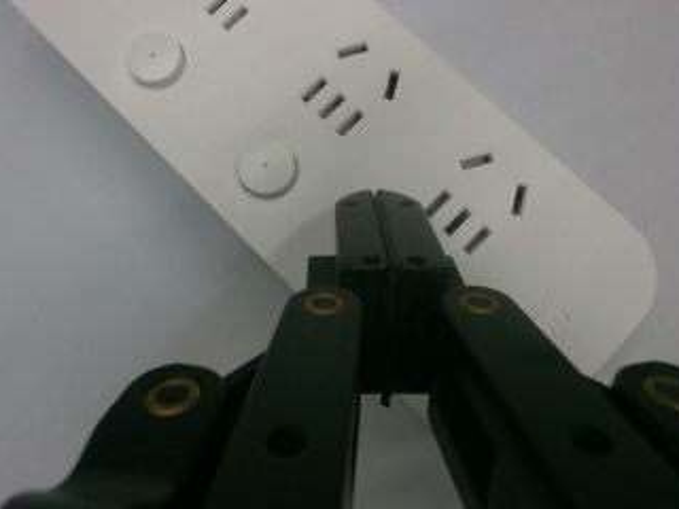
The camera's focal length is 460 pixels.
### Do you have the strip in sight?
Yes

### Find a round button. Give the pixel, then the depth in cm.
(266, 168), 11.3 centimeters

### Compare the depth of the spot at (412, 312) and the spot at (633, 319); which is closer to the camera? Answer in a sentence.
The closer one is the spot at (412, 312).

